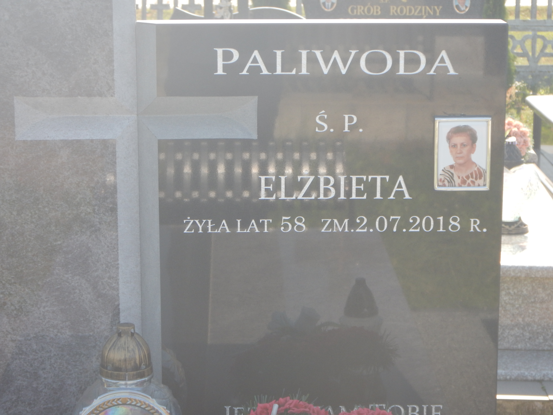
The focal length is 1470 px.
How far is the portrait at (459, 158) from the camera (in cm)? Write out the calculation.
Endpoints: (462, 116), (462, 190)
Physical span ≈ 13.1 cm
Span in the image = 190 − 116 = 74 px
Distance from the camera = focal length × physical span / span in the image = 1470 × 13.1 / 74 = 260.2 cm
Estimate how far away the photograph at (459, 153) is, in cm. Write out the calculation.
Endpoints: (462, 117), (462, 190)
Physical span ≈ 12.9 cm
Span in the image = 190 − 117 = 73 px
Distance from the camera = focal length × physical span / span in the image = 1470 × 12.9 / 73 = 259.8 cm
